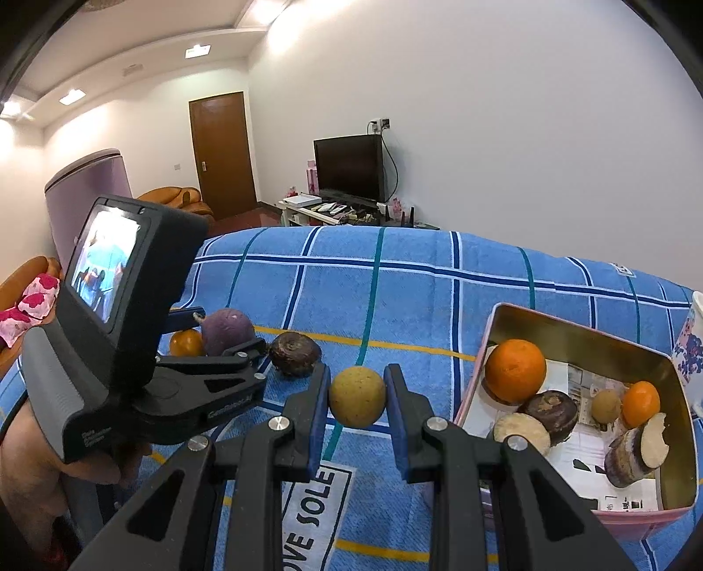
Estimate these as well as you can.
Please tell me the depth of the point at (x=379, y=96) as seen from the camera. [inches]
54.2 in from the camera.
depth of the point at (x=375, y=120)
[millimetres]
It's about 1479 mm away.
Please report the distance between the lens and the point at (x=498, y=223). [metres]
The camera is 1.154 m from the point at (x=498, y=223).
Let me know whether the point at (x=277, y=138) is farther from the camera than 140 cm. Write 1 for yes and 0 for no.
1
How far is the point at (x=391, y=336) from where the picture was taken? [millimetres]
The depth is 232 mm.
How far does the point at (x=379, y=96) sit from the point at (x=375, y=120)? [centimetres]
17.7 cm or so.
